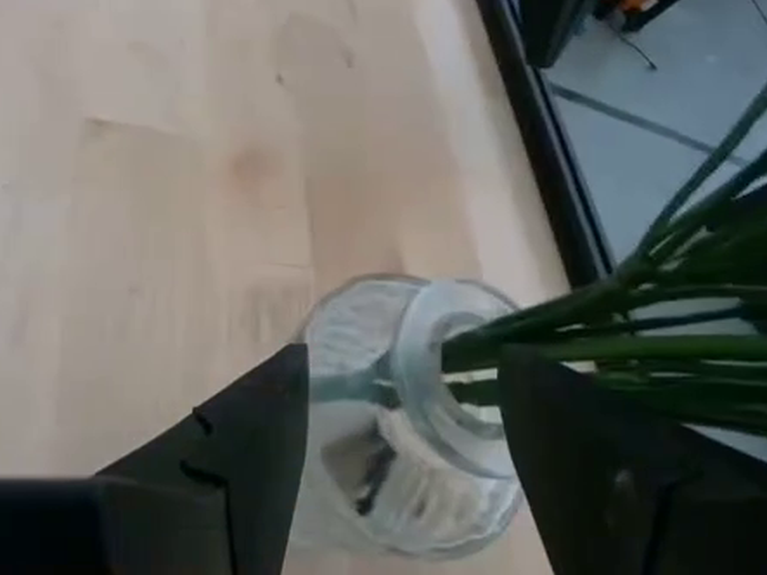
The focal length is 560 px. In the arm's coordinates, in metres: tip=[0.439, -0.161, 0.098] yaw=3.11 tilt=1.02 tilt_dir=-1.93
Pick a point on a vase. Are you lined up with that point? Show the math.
Vase: pixel (411, 489)
Going straight down, the gripper lands at: (241, 474)
Gap right in the image ~ 0.016 m
Gap up in the image ~ -0.017 m
Image right, in the arm's axes = (cos(yaw), sin(yaw)) = (cos(3.11), sin(3.11)) = (-1.000, 0.032)
Image up, in the arm's axes = (-sin(yaw), cos(yaw)) = (-0.032, -1.000)
Move = gap right * image right + gap up * image up = 0.016 * (-1.000, 0.032) + (-0.017) * (-0.032, -1.000) = (-0.015, 0.018) m
New position = tip + move = (0.439, -0.161) + (-0.015, 0.018) = (0.424, -0.143) m
Distance to move = sqrt((-0.015)**2 + 0.018**2) = 0.023 m
Lined up (within 0.02 m)? 0.023 >= 0.02, so no
